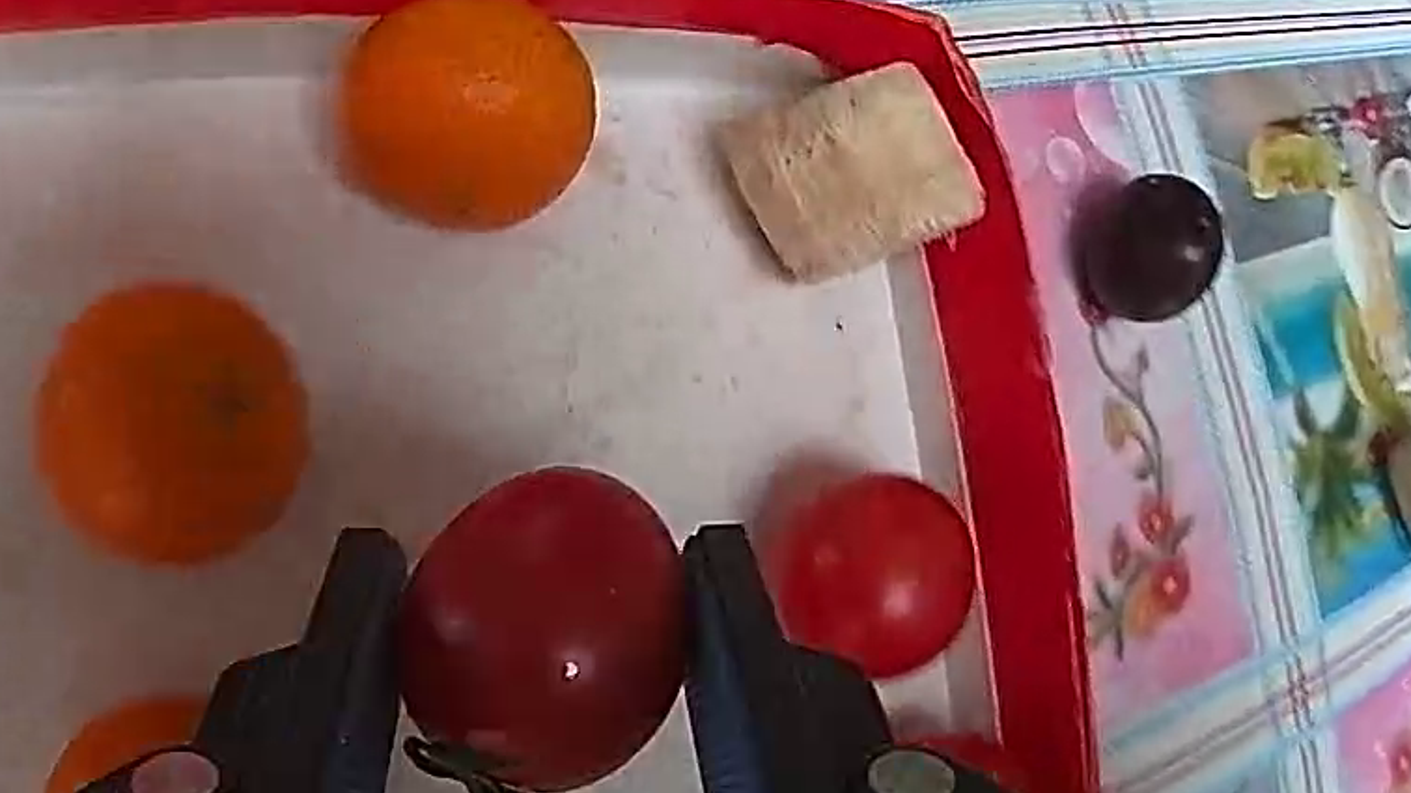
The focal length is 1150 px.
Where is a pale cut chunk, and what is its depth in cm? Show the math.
Location: (850, 172)
Edges: (750, 212), (953, 131)
Size in pixels = sqrt((953 - 750)**2 + (212 - 131)**2) = 219 px
Actual size ~ 3.4 cm
Distance from the camera = focal length * actual size / size in pixels = 1150 * 3.4 / 219 = 17.9 cm
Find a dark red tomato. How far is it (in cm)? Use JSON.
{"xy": [870, 568], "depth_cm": 15.1}
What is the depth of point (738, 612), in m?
0.10
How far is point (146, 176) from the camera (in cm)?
16.7
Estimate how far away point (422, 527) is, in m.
0.16
